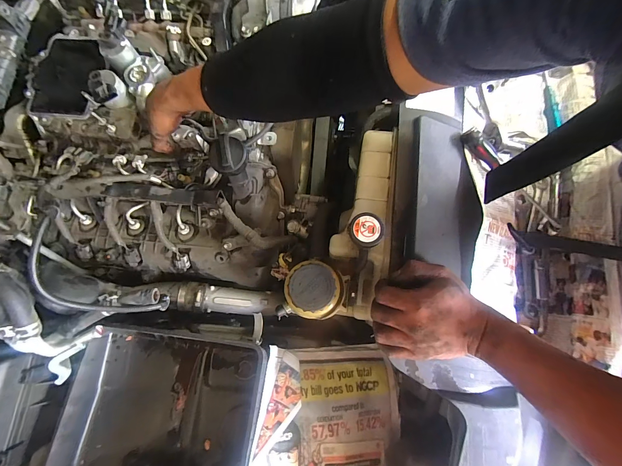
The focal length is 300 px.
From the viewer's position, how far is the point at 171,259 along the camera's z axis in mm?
568

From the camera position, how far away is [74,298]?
1.542 feet

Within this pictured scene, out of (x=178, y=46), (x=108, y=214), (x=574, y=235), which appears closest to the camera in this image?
(x=574, y=235)

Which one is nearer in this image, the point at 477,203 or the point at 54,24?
the point at 477,203

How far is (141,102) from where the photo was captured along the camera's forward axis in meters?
0.573

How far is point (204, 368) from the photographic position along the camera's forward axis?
1.854 feet

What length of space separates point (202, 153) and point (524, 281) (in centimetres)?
61.3

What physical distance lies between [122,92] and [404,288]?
0.597 metres

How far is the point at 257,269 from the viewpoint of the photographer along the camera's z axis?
1.942 ft

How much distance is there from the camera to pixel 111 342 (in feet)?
1.822

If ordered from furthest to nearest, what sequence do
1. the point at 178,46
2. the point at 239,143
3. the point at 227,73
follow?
the point at 178,46 → the point at 239,143 → the point at 227,73

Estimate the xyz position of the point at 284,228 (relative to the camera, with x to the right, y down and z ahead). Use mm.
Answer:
(-53, -9, 608)

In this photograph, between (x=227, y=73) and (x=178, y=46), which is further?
(x=178, y=46)

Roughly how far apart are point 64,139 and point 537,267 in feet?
2.940

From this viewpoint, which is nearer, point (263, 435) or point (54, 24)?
point (263, 435)

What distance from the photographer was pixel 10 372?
453 millimetres

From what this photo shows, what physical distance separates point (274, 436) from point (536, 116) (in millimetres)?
691

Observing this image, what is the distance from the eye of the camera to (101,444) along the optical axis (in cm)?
52.0

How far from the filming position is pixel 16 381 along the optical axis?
1.510 ft

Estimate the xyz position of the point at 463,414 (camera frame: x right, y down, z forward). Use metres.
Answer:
(0.200, 0.238, 0.398)

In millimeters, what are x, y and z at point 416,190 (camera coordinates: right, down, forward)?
(154, -62, 445)

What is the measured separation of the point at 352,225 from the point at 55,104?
63.9 cm

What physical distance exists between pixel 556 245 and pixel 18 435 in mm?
898
